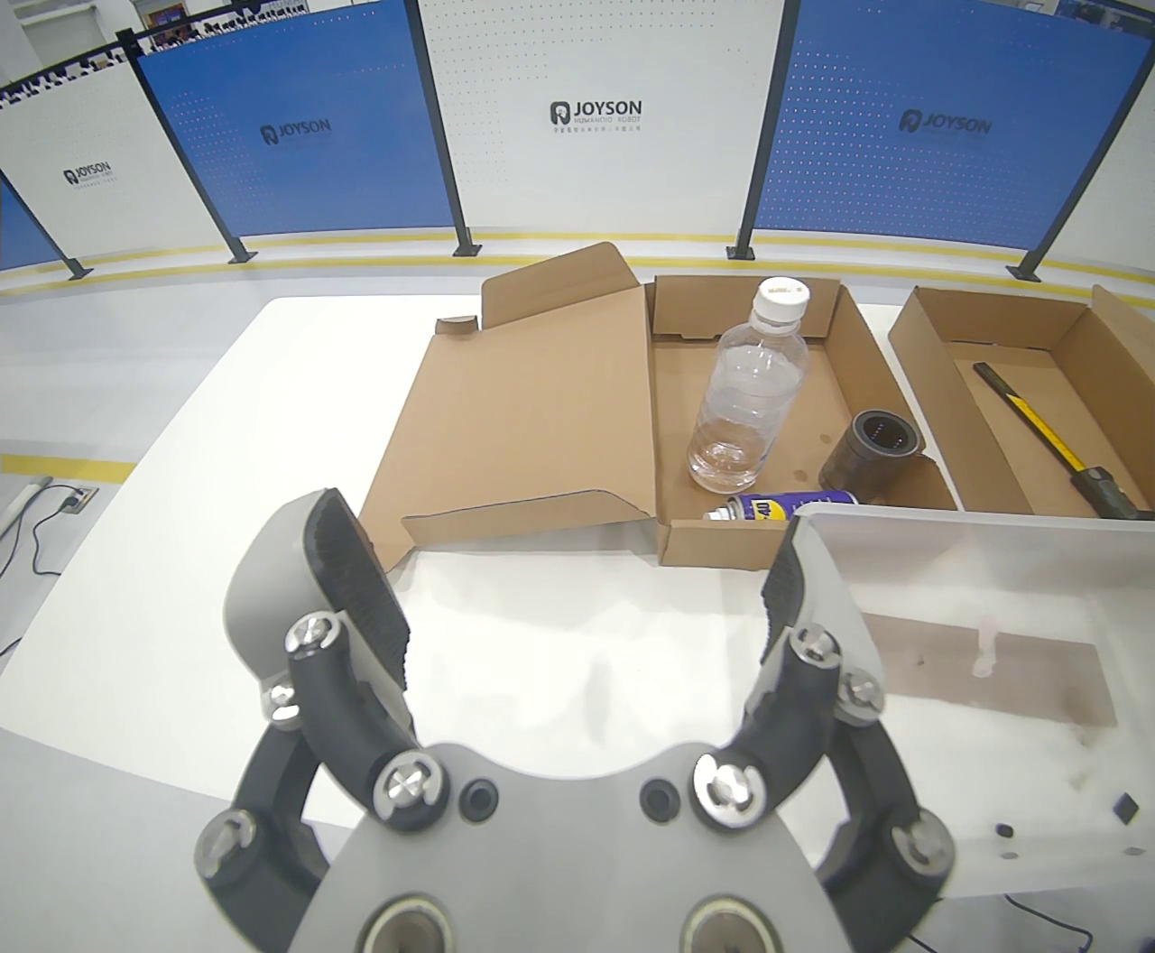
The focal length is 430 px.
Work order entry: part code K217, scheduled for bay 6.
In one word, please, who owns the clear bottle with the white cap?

Unknown

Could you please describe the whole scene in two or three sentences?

A two-fingered gripper reaches over a white table holding open cardboard boxes and a translucent plastic bin. The boxes contain a clear bottle, a dark hollow cylinder, a blue and yellow spray can and a yellow and black tool. Behind the table stand blue and white panels with JOYSON printed on them.

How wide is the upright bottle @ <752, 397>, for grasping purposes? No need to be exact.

0.06 m.

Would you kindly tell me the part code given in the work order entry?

The part code is K217.

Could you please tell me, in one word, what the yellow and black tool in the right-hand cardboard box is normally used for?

Cutting

